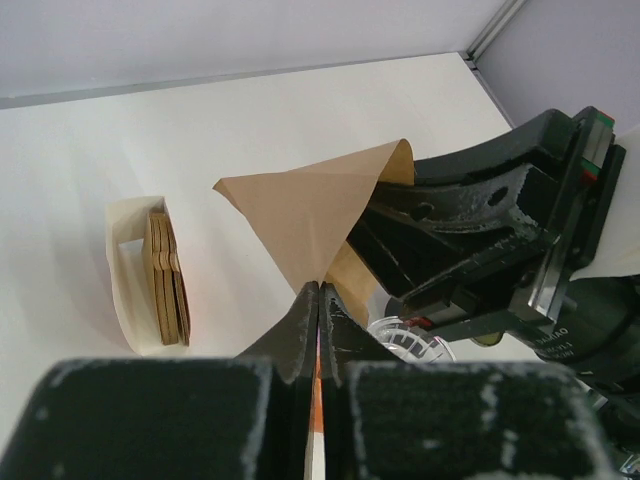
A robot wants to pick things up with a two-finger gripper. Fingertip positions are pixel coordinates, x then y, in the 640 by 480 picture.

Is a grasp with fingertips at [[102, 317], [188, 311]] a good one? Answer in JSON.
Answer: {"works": false, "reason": "off_balance"}

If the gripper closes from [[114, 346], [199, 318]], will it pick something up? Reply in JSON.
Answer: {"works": false, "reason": "slips"}

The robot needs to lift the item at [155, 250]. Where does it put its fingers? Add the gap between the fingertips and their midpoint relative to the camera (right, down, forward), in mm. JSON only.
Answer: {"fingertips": [[99, 286], [190, 267]], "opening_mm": 86, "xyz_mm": [-179, 34, 395]}

